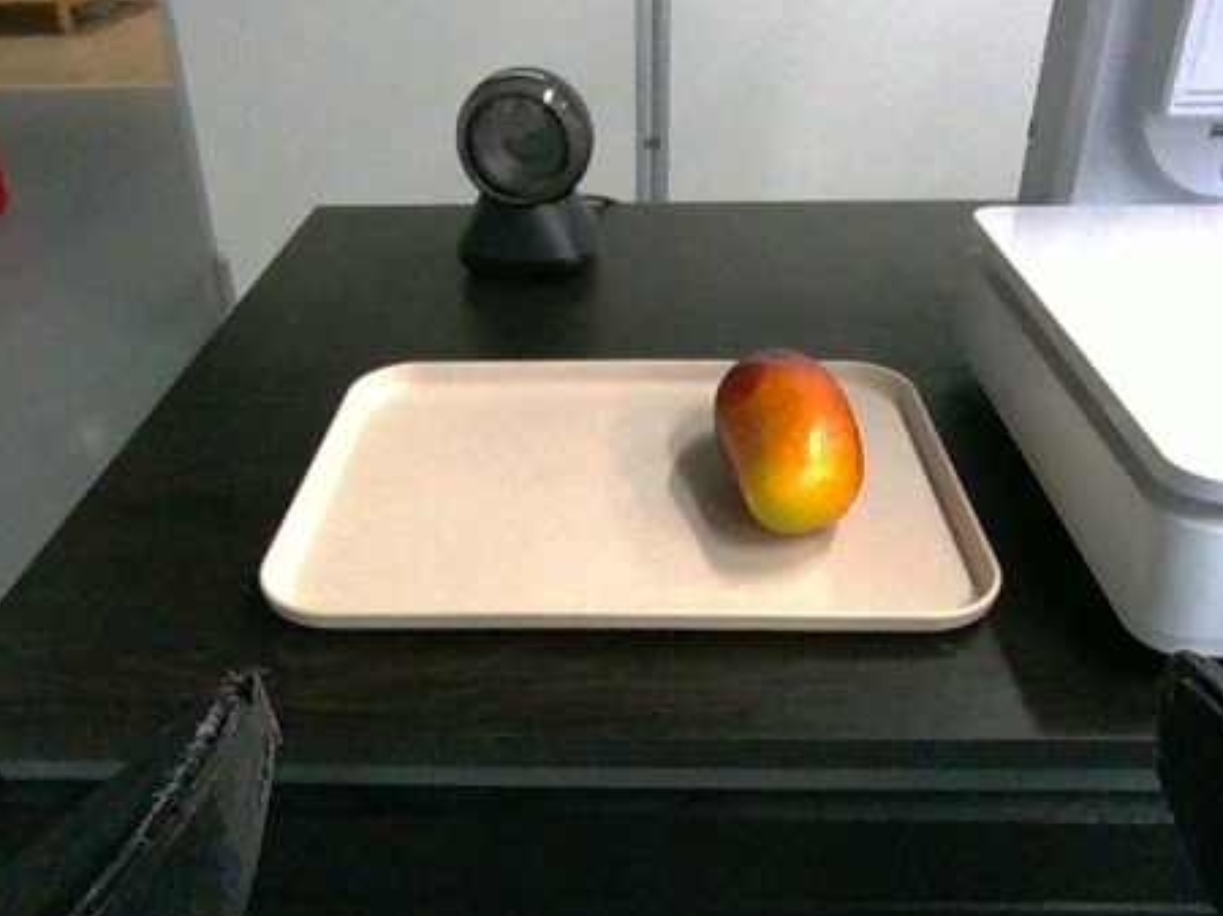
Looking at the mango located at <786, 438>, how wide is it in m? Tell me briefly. Approximately 0.060 m.
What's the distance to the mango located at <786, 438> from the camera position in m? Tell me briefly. About 0.462 m from the camera.
